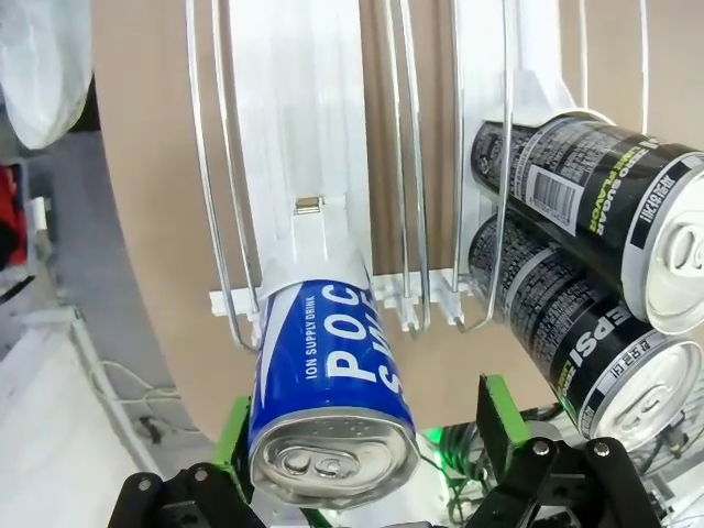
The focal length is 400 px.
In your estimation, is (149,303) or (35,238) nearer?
(149,303)

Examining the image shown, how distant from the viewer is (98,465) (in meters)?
1.220

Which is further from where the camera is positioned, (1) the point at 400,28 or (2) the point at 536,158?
(1) the point at 400,28

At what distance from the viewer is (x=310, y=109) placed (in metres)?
0.192

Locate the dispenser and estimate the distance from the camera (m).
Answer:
(297, 166), 0.204 m

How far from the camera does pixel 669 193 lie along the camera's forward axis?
7.8 cm

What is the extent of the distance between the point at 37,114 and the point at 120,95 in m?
0.535

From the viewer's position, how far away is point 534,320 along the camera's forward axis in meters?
0.153

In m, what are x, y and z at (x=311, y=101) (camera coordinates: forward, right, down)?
(0.190, -0.021, -0.086)

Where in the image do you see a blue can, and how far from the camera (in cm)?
(331, 395), 10.4 cm

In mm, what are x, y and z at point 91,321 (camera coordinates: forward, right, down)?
(1243, -958, 187)

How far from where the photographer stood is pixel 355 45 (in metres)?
0.179

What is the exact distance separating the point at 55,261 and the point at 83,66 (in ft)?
3.011

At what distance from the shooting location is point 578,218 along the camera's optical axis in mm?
111

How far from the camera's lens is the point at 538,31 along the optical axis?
0.179 m

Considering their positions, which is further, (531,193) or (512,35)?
(512,35)

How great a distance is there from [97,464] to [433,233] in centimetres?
164.3

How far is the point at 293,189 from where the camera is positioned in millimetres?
209

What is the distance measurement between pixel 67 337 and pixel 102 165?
2.179 ft
